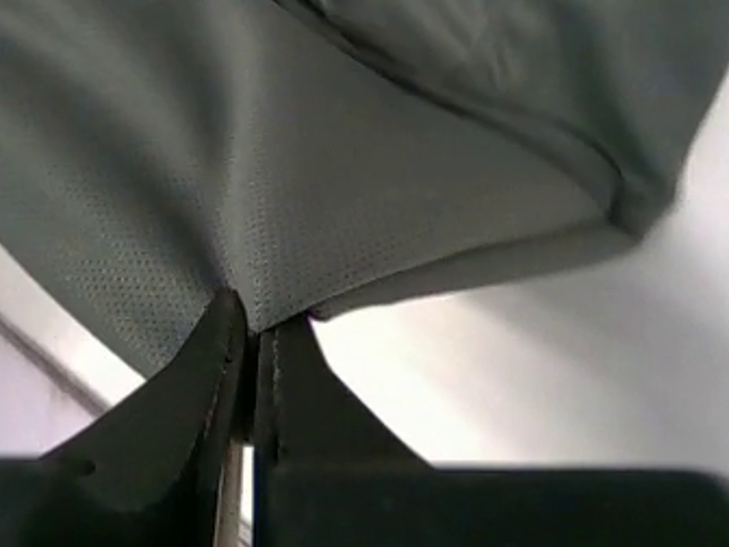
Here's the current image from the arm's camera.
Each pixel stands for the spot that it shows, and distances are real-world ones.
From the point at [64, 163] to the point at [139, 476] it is 11.1 centimetres.
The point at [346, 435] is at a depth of 8.5 centimetres.
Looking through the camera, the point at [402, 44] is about 28.6 centimetres away.
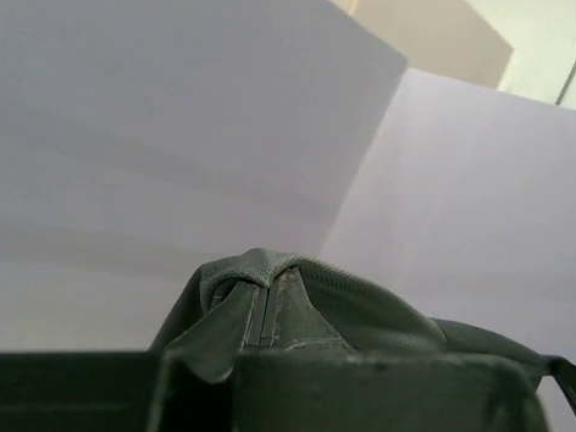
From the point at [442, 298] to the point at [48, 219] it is 77.0 centimetres.
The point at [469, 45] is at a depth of 137.2 centimetres.
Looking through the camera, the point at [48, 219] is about 80.5 centimetres away.
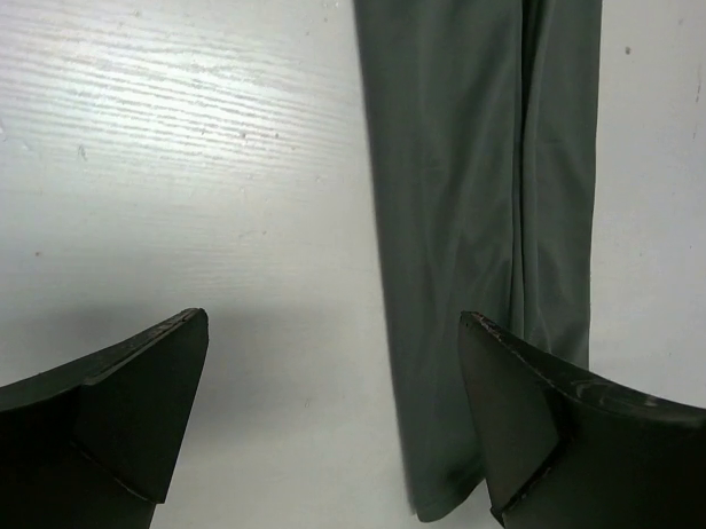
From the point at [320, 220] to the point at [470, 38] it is 15.6 centimetres.
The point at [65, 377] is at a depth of 8.7 centimetres.
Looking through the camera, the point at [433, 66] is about 28.7 centimetres away.
